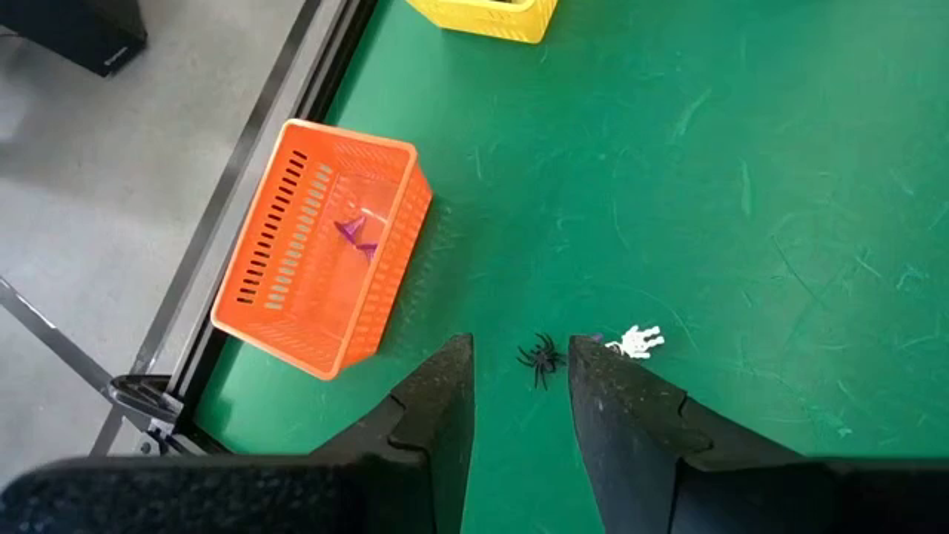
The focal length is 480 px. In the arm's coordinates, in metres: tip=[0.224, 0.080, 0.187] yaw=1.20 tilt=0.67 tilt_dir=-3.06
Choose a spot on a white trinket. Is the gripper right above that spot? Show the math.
White trinket: at (639, 344)
Where the gripper would land: (603, 375)
Gap right in the picture ≈ 0.022 m
Gap up in the picture ≈ 0.017 m
Picture right, in the arm's axes = (cos(yaw), sin(yaw)) = (cos(1.20), sin(1.20)) = (0.362, 0.932)
Picture up, in the arm's axes = (-sin(yaw), cos(yaw)) = (-0.932, 0.362)
Move = gap right · picture right + gap up · picture up = 0.022 · (0.362, 0.932) + 0.017 · (-0.932, 0.362) = (-0.008, 0.027) m
New position = tip + move = (0.224, 0.080) + (-0.008, 0.027) = (0.216, 0.107) m
Length of the move = √((-0.008)² + 0.027²) = 0.028 m
Lined up (within 0.02 m)? 0.028 ≥ 0.02, so no
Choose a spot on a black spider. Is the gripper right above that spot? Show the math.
Black spider: at (541, 356)
Where the gripper would land: (603, 375)
Gap right in the picture ≈ -0.036 m
Gap up in the picture ≈ 0.013 m
Picture right, in the arm's axes = (cos(yaw), sin(yaw)) = (cos(1.20), sin(1.20)) = (0.362, 0.932)
Picture up, in the arm's axes = (-sin(yaw), cos(yaw)) = (-0.932, 0.362)
Move = gap right · picture right + gap up · picture up = -0.036 · (0.362, 0.932) + 0.013 · (-0.932, 0.362) = (-0.025, -0.029) m
New position = tip + move = (0.224, 0.080) + (-0.025, -0.029) = (0.199, 0.051) m
Length of the move = √((-0.025)² + (-0.029)²) = 0.038 m
Lined up (within 0.02 m)? 0.038 ≥ 0.02, so no
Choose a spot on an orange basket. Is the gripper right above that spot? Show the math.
Orange basket: at (321, 244)
Where the gripper would land: (603, 375)
Gap right in the picture ≈ -0.205 m
Gap up in the picture ≈ 0.103 m
Picture right, in the arm's axes = (cos(yaw), sin(yaw)) = (cos(1.20), sin(1.20)) = (0.362, 0.932)
Picture up, in the arm's axes = (-sin(yaw), cos(yaw)) = (-0.932, 0.362)
Move = gap right · picture right + gap up · picture up = -0.205 · (0.362, 0.932) + 0.103 · (-0.932, 0.362) = (-0.170, -0.154) m
New position = tip + move = (0.224, 0.080) + (-0.170, -0.154) = (0.054, -0.074) m
Length of the move = √((-0.170)² + (-0.154)²) = 0.229 m
Lined up (within 0.02 m)? 0.229 ≥ 0.02, so no
